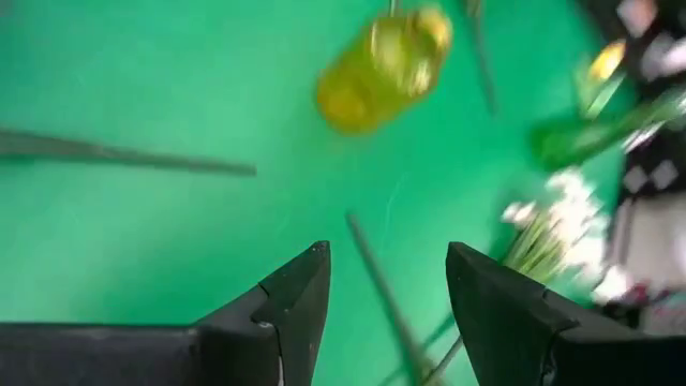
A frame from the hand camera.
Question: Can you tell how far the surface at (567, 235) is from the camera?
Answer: ~40.6 centimetres

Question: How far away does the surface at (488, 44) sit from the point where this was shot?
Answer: ~38.5 centimetres

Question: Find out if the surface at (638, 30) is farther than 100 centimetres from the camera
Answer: No

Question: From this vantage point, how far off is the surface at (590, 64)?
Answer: ~50.4 centimetres

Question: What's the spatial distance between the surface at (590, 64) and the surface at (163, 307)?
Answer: ~61.2 centimetres

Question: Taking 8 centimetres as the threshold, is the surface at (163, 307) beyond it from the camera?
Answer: Yes

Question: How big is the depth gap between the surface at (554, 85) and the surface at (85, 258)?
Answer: ~26.4 centimetres

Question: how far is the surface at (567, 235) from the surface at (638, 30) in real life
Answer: ~38.7 centimetres

